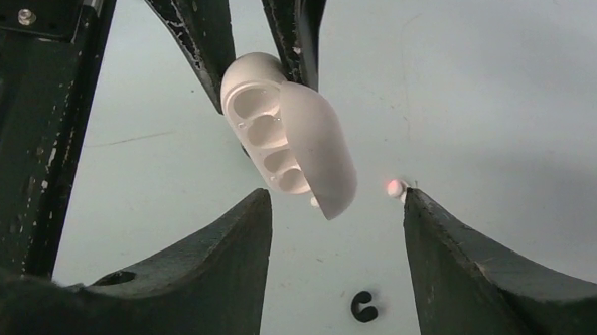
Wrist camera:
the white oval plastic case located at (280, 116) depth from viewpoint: 14 cm
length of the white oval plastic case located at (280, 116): 7 cm
